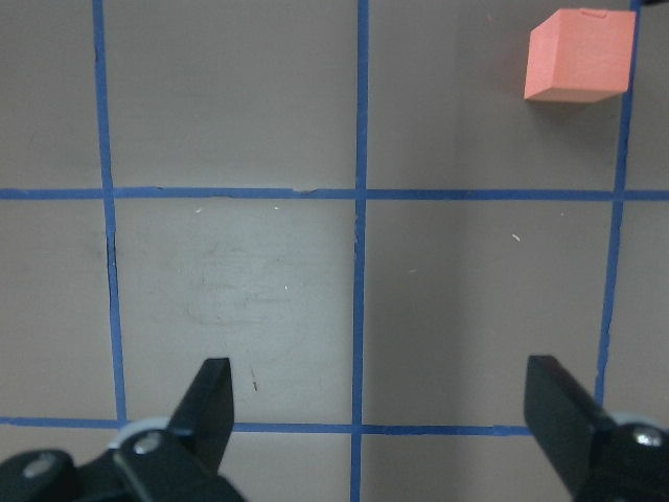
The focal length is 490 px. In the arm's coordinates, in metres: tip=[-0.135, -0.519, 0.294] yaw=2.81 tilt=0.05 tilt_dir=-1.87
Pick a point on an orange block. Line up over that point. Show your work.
Orange block: pixel (579, 60)
Going straight down, the gripper lands at: (363, 240)
Gap right in the image: about 0.168 m
Gap up in the image: about 0.147 m
Image right, in the arm's axes = (cos(yaw), sin(yaw)) = (cos(2.81), sin(2.81)) = (-0.946, 0.326)
Image up, in the arm's axes = (-sin(yaw), cos(yaw)) = (-0.326, -0.946)
Move = gap right * image right + gap up * image up = 0.168 * (-0.946, 0.326) + 0.147 * (-0.326, -0.946) = (-0.207, -0.084) m
New position = tip + move = (-0.135, -0.519) + (-0.207, -0.084) = (-0.342, -0.603) m
Length of the move = sqrt((-0.207)^2 + (-0.084)^2) = 0.223 m
Lined up already (within 0.02 m)? 0.223 >= 0.02, so no
